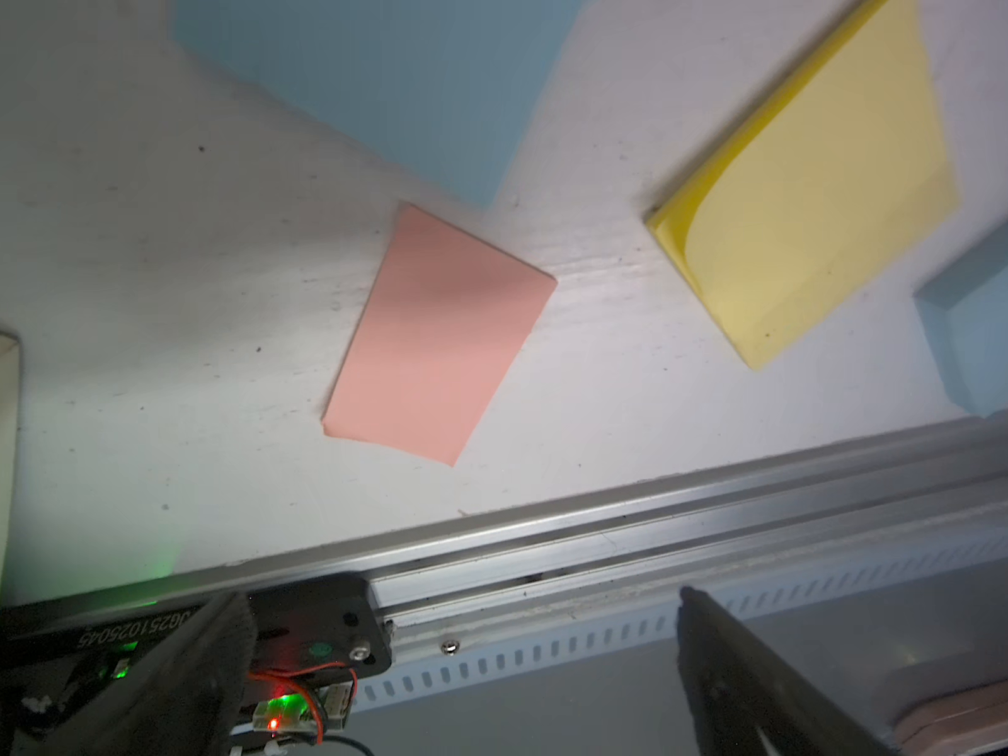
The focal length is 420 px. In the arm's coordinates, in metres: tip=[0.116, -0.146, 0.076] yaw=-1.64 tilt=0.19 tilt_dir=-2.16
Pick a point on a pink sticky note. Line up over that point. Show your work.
Pink sticky note: at (457, 300)
Going straight down, the gripper lands at: (442, 415)
Gap right in the picture ~ 0.006 m
Gap up in the picture ~ 0.042 m
Picture right, in the arm's axes = (cos(yaw), sin(yaw)) = (cos(-1.64), sin(-1.64)) = (-0.069, -0.998)
Picture up, in the arm's axes = (-sin(yaw), cos(yaw)) = (0.998, -0.069)
Move = gap right * picture right + gap up * picture up = 0.006 * (-0.069, -0.998) + 0.042 * (0.998, -0.069) = (0.042, -0.009) m
Target = tip + move = (0.116, -0.146) + (0.042, -0.009) = (0.158, -0.155) m
Distance to move = sqrt(0.042**2 + (-0.009)**2) = 0.043 m
Lined up before moving (within 0.02 m)? 0.043 >= 0.02, so no
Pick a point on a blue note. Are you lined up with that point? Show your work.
Blue note: at (424, 77)
Going straight down, the gripper lands at: (442, 415)
Gap right in the picture ~ -0.001 m
Gap up in the picture ~ 0.095 m
Picture right, in the arm's axes = (cos(yaw), sin(yaw)) = (cos(-1.64), sin(-1.64)) = (-0.069, -0.998)
Picture up, in the arm's axes = (-sin(yaw), cos(yaw)) = (0.998, -0.069)
Move = gap right * picture right + gap up * picture up = -0.001 * (-0.069, -0.998) + 0.095 * (0.998, -0.069) = (0.095, -0.006) m
Target = tip + move = (0.116, -0.146) + (0.095, -0.006) = (0.211, -0.152) m
Distance to move = sqrt(0.095**2 + (-0.006)**2) = 0.095 m
Lined up (within 0.02 m)? 0.095 >= 0.02, so no
